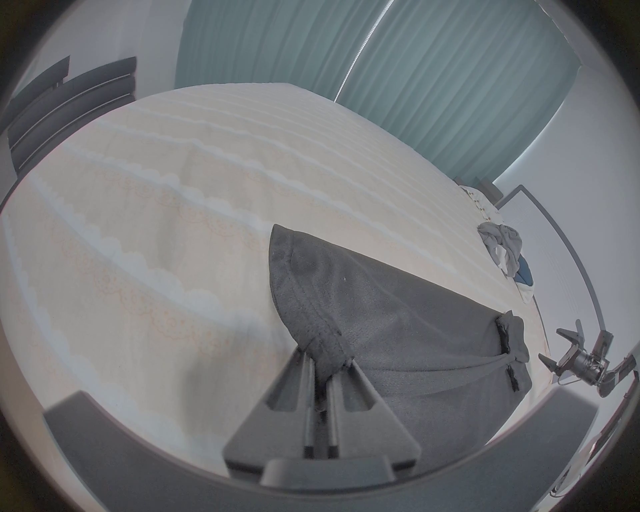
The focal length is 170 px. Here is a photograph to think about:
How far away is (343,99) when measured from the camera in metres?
1.043

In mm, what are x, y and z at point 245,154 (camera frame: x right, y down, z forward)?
(-90, -124, 181)

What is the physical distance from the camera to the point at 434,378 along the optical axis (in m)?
0.124

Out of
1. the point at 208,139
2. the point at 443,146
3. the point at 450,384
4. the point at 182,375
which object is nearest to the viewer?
the point at 182,375

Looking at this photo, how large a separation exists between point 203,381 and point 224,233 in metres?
0.097

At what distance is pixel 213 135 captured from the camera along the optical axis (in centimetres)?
18.1

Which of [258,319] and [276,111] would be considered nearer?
[258,319]

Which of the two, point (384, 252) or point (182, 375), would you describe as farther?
point (384, 252)

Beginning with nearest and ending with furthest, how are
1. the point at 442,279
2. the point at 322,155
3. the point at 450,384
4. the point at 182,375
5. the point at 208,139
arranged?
the point at 182,375 < the point at 450,384 < the point at 208,139 < the point at 442,279 < the point at 322,155

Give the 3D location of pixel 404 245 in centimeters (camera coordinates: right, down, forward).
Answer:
(11.5, -1.5, 21.7)

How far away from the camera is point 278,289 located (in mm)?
111

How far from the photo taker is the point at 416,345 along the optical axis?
135mm

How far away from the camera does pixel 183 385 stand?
0.061 metres

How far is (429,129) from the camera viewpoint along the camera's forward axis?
1066 millimetres

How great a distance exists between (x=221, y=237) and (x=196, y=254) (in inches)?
0.88

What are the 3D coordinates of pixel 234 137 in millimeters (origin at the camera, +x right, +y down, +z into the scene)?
(-117, -164, 194)

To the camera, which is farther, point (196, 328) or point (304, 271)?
point (304, 271)

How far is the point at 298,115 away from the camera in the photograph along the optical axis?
369mm

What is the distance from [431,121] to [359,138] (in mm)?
1205

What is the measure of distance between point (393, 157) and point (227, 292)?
60.8cm

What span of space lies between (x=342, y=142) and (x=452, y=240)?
1.085ft

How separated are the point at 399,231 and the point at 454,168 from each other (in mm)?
1769

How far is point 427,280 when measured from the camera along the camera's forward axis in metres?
0.196
